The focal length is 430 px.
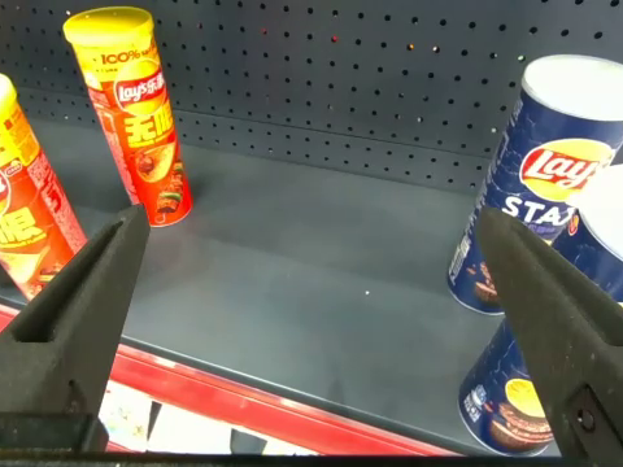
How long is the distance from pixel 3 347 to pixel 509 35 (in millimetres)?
446

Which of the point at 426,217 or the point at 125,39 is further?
the point at 426,217

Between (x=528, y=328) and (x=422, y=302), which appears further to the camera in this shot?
(x=422, y=302)

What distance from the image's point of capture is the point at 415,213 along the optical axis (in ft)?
1.63

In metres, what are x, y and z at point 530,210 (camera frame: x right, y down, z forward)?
(0.152, -0.015, 0.315)

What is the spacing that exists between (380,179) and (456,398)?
0.28m

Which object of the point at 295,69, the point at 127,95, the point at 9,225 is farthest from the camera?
the point at 295,69

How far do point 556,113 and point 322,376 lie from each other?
24.6 cm

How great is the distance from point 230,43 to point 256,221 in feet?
0.66

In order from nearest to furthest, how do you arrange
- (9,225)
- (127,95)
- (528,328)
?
(528,328), (9,225), (127,95)

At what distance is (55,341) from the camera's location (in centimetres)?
7.5

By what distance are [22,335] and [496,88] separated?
0.46 m

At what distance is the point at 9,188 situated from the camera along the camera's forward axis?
263 millimetres

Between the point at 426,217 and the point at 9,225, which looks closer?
the point at 9,225

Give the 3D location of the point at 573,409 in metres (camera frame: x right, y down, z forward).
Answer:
(0.051, 0.034, 0.088)

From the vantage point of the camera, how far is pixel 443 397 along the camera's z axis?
0.34m

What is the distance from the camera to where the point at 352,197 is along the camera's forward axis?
1.687 feet

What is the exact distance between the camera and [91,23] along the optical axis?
1.111 ft

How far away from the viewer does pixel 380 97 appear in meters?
0.47

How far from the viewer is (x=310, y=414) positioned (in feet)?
1.09

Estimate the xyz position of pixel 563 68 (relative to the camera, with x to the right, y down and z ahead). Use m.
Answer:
(0.159, -0.105, 0.289)

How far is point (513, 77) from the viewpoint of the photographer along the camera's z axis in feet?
1.39

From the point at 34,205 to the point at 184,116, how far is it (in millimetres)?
310
